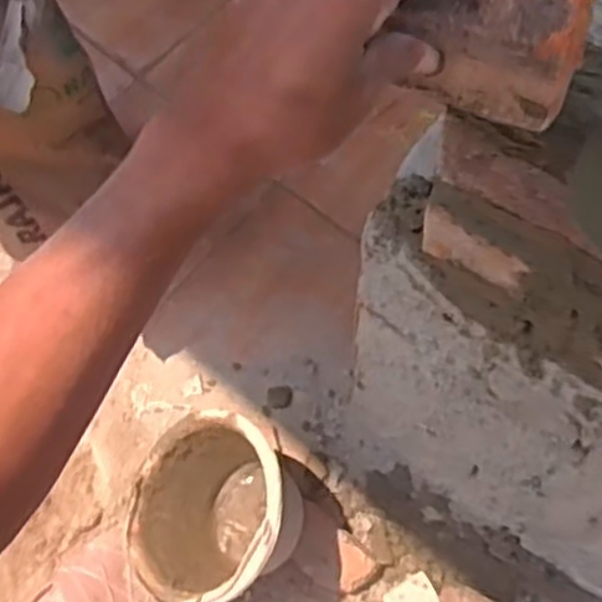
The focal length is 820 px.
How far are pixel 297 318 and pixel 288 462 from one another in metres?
0.261

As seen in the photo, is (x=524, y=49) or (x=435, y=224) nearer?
(x=524, y=49)

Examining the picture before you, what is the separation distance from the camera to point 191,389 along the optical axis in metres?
1.391

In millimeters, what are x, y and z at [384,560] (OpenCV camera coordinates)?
(128, 392, 1310)

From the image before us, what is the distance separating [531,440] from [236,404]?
60.5 cm

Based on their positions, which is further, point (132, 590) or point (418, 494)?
point (418, 494)

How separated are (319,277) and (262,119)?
3.812 ft

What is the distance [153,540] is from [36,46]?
2.279ft

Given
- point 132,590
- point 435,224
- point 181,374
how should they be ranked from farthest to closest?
point 181,374, point 132,590, point 435,224

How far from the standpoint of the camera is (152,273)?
1.095 feet

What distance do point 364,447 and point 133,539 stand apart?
378 mm

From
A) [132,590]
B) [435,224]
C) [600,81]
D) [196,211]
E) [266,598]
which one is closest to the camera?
[196,211]

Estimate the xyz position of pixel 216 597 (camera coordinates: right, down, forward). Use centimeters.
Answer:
(-10.6, 37.1, 109.1)

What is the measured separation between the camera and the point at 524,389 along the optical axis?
29.79 inches

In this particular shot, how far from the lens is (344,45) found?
1.019ft

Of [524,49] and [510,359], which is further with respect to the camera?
[510,359]

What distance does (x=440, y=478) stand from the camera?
4.140ft

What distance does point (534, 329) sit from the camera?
2.159ft

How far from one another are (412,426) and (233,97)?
2.790ft

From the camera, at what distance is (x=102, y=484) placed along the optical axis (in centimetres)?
129.8

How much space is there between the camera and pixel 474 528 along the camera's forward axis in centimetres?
128.4

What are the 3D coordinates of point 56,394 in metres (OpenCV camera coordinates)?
(-0.097, 0.036, 0.332)

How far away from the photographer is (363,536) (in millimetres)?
1314
